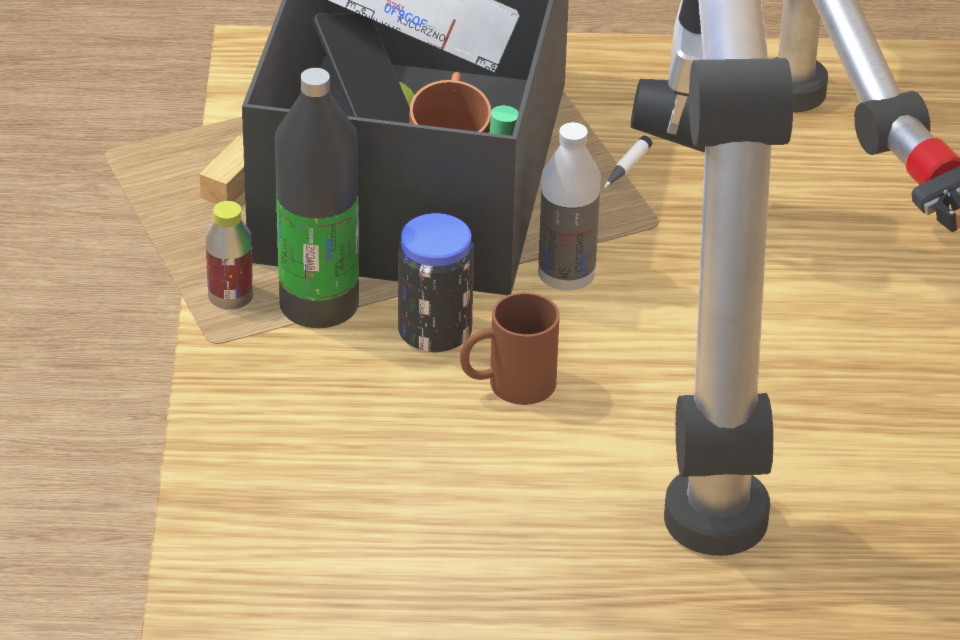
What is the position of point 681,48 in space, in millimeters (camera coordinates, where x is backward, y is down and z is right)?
(-3493, -292, 217)

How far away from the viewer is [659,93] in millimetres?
3595

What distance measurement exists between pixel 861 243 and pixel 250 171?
703 millimetres

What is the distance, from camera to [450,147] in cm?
348.8

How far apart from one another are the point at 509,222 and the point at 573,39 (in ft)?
1.659

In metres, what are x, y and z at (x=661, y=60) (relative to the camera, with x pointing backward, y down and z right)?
(-3.950, -0.316, 0.221)

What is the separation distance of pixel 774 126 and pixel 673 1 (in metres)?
2.138

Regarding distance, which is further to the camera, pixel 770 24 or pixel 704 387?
pixel 770 24

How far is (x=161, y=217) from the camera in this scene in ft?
12.145

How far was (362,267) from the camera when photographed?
142.50 inches

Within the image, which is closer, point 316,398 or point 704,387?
point 704,387

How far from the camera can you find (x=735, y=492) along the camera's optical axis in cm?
328.0

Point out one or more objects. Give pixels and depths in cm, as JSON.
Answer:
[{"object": "bottle", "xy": [229, 258], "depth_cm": 353.5}, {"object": "phone", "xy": [362, 67], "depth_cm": 362.2}]

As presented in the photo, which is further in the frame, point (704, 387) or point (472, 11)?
point (472, 11)

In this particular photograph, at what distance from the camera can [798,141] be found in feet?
12.577

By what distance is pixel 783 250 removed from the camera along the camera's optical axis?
368.0cm

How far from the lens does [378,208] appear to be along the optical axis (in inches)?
140.16

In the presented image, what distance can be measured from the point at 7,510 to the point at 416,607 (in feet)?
3.825
